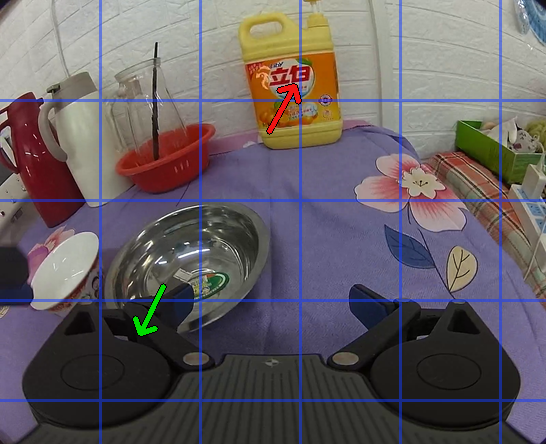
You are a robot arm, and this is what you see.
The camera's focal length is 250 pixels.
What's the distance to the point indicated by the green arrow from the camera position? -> Looks like 6.7 centimetres.
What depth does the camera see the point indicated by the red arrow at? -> Looks like 34.8 centimetres.
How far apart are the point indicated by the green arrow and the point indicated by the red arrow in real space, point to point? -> About 37.8 centimetres, straight-line.
